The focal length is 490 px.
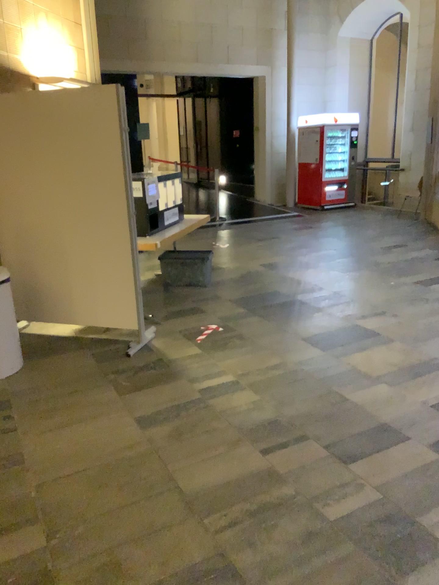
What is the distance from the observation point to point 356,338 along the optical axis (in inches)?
151

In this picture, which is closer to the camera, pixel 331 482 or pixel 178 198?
pixel 331 482

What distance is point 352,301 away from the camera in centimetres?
470

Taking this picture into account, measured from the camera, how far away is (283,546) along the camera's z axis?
1892 mm

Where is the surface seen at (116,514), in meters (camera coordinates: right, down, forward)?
(-0.44, 0.98, 2.10)

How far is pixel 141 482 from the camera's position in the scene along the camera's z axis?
230 cm

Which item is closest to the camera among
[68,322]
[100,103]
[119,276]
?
[100,103]

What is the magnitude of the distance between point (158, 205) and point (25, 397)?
2289 millimetres

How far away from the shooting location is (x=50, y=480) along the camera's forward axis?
233 centimetres

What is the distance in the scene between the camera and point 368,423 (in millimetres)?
2697

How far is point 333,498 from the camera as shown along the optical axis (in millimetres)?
2145

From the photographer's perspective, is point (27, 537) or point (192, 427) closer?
point (27, 537)

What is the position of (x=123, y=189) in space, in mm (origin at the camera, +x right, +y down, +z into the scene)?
(-691, -701, 3553)

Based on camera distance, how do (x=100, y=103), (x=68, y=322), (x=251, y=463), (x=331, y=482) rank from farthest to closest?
1. (x=68, y=322)
2. (x=100, y=103)
3. (x=251, y=463)
4. (x=331, y=482)

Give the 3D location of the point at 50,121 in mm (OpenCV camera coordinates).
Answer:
(-1239, -1215, 3600)

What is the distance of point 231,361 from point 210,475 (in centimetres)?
128

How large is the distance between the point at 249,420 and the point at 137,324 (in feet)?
4.80

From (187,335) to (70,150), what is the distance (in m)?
1.69

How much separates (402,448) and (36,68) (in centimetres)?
451

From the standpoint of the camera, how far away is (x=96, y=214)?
368 cm

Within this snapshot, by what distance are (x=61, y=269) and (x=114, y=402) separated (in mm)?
1380

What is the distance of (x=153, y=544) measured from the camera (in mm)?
1935
